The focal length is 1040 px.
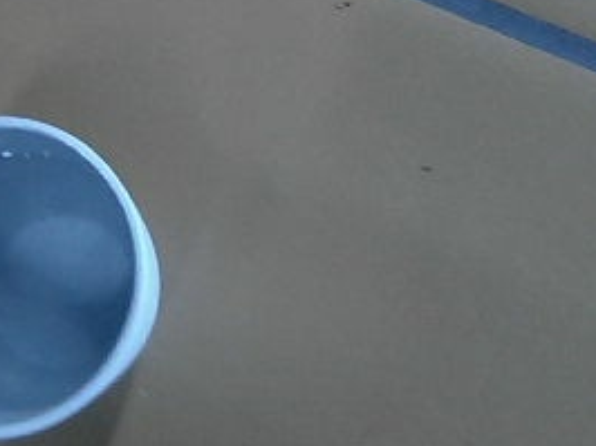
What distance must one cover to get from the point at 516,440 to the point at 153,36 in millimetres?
184

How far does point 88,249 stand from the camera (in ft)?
1.122

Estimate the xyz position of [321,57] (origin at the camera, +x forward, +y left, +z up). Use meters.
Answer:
(0.366, -0.008, 0.059)

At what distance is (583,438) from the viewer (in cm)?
35.4

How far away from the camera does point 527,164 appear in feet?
1.189

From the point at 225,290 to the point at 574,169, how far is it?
0.125 m

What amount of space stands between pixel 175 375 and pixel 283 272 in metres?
0.051

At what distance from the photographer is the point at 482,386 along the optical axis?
355 millimetres

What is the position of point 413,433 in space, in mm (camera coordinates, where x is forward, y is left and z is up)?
(353, -37, -69)

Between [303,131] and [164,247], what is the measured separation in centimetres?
6.3

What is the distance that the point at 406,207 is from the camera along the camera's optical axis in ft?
1.183

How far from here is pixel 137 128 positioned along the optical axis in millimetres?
362

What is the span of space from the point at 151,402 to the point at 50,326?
0.043 m

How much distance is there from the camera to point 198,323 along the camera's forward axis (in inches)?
14.01

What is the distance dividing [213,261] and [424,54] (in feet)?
0.338

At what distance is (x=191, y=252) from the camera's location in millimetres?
358

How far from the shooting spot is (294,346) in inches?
13.99

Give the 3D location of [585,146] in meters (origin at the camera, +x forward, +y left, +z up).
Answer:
(0.363, -0.097, 0.026)
